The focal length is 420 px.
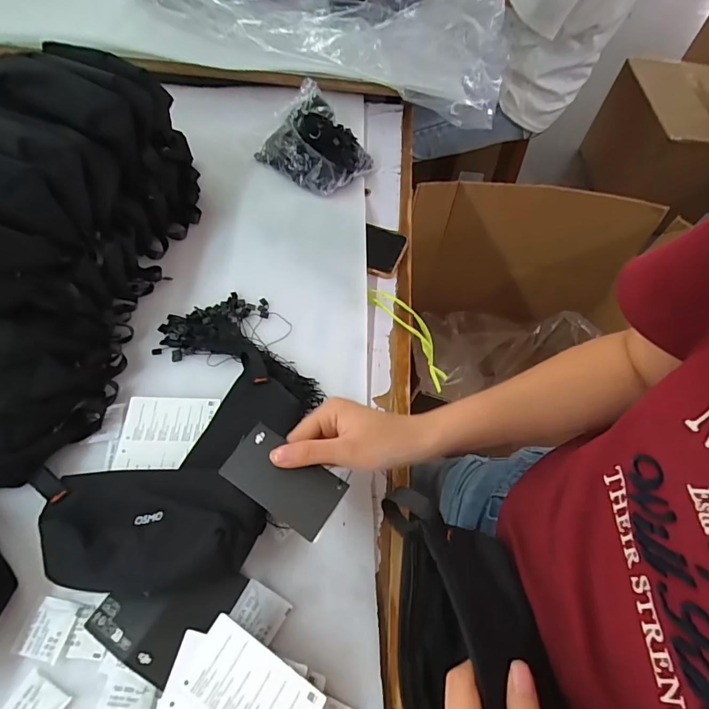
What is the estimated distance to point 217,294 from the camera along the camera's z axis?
0.515 m

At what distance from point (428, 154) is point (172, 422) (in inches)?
33.70

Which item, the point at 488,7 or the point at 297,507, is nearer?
the point at 297,507

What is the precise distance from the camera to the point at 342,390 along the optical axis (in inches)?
17.95

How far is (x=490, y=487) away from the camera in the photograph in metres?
0.426

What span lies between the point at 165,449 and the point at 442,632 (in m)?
0.291

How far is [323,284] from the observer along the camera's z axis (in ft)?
1.732

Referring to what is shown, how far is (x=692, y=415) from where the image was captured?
21.4cm

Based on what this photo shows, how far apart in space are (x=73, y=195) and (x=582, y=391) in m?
0.518

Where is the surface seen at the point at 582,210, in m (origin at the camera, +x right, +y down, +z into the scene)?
(0.527, -0.333, 0.969)

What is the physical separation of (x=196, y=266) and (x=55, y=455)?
0.879 ft

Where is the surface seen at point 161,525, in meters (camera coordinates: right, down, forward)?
(-0.155, 0.137, 0.336)

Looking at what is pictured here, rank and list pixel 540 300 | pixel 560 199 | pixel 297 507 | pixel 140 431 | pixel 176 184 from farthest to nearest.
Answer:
pixel 540 300 → pixel 560 199 → pixel 176 184 → pixel 140 431 → pixel 297 507

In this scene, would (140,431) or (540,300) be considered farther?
(540,300)

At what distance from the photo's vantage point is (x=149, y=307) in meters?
0.500

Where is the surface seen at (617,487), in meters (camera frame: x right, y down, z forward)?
(0.166, 0.084, 0.264)

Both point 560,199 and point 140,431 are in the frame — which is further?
point 560,199

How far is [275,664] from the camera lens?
0.286m

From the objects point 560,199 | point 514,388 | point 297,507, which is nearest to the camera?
point 297,507

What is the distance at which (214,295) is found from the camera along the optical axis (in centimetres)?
51.5

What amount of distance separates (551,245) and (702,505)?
38.76 inches

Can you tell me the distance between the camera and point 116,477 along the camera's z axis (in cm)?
37.0

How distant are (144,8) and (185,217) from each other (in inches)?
20.10
